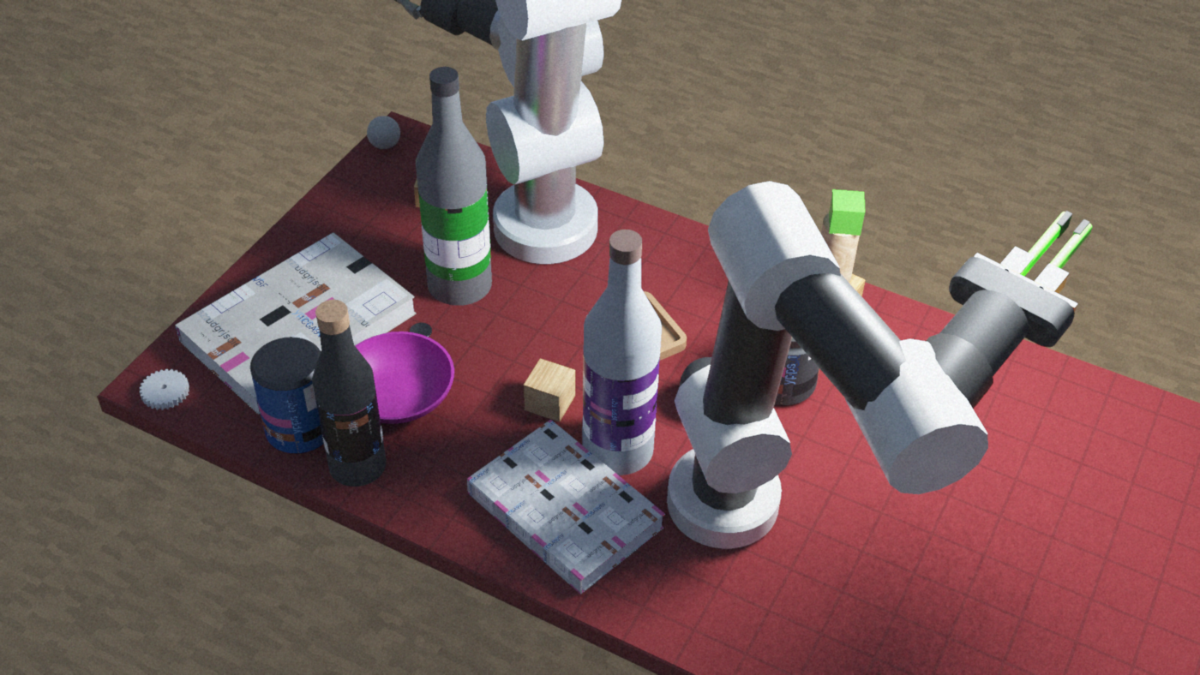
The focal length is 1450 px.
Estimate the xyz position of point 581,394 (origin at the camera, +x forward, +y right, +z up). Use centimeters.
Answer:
(160.6, -2.0, -6.3)

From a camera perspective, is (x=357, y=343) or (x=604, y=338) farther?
(x=357, y=343)

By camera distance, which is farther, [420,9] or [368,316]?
[420,9]

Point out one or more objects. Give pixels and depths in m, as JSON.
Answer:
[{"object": "bottle", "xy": [346, 401], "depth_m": 1.416}, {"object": "gear", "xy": [164, 389], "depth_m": 1.590}]

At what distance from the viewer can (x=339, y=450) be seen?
1472mm

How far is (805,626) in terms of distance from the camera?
140.5cm

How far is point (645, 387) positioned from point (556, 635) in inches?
41.66

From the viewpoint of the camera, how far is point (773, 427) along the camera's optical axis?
1.367 metres

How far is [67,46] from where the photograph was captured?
3.496 metres

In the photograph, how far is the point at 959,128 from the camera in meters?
3.333

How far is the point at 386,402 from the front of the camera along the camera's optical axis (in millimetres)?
1588

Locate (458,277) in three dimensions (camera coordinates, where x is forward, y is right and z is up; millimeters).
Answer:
(1665, -162, 68)

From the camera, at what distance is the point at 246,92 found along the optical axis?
3.382m

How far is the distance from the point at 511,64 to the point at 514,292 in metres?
0.315

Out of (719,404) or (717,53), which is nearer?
(719,404)

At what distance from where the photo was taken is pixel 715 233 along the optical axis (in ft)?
4.141

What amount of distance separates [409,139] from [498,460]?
0.573 meters

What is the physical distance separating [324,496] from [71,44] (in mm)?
2395
